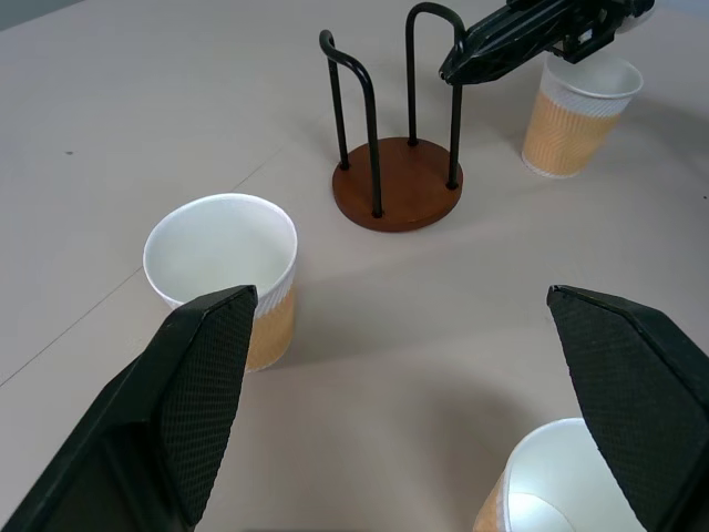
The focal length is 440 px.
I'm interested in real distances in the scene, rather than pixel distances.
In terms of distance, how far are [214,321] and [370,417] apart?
0.194m

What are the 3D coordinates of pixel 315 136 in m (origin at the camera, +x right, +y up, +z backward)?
(-0.037, 0.122, -0.407)

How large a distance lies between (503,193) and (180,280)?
26.2cm

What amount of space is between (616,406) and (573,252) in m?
0.275

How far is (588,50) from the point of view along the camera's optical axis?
0.267m

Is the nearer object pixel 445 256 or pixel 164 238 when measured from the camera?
pixel 164 238

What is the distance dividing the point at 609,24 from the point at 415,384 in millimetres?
239

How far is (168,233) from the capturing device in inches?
8.94

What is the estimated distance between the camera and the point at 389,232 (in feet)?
1.107

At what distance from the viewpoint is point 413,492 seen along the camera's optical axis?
0.755ft

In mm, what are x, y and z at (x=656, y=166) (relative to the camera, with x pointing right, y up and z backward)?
(265, 89, -380)

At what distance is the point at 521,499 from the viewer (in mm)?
221

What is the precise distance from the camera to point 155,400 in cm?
6.0

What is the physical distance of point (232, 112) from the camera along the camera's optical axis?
430 mm

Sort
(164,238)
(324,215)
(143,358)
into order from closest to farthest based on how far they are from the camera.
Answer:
(143,358) → (164,238) → (324,215)

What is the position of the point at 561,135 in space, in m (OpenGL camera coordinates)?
(0.159, 0.102, -0.334)

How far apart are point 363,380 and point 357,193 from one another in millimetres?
155

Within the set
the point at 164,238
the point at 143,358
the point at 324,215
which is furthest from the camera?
the point at 324,215

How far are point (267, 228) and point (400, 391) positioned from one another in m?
0.124

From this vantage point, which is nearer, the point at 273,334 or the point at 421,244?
the point at 273,334

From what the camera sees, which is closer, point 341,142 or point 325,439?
point 325,439

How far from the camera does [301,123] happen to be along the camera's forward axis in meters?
0.419

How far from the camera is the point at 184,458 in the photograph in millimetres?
66
